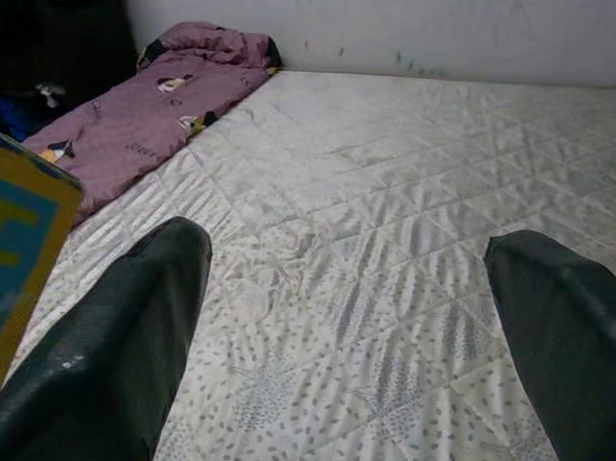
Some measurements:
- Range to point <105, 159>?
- 0.988 meters
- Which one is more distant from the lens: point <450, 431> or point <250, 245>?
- point <250, 245>
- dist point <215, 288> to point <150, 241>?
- 0.602 meters
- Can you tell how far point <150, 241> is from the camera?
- 0.084 meters
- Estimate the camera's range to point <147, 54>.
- 1.520 meters
